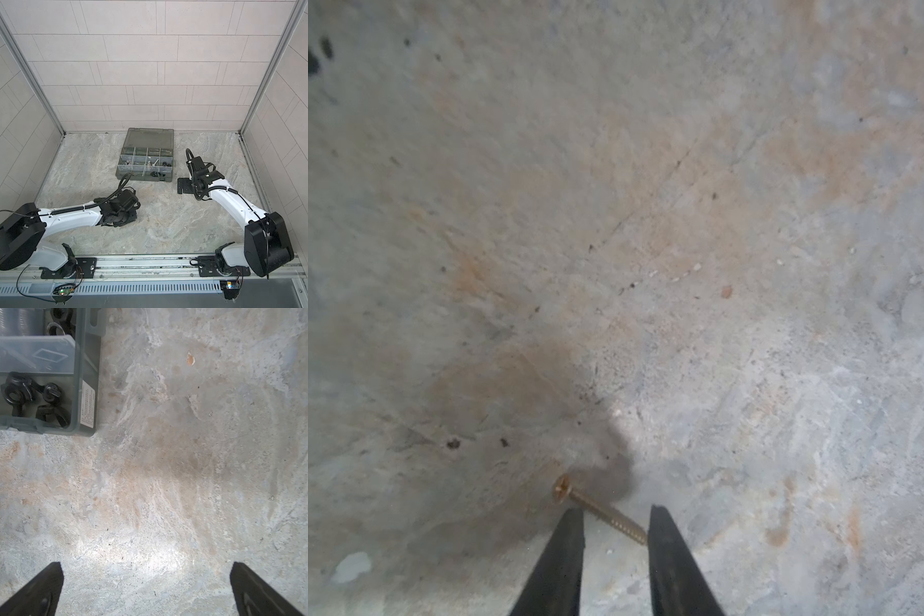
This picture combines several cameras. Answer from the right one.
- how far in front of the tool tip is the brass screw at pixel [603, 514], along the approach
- 0.009m
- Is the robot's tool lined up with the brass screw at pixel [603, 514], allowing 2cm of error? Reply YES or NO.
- YES
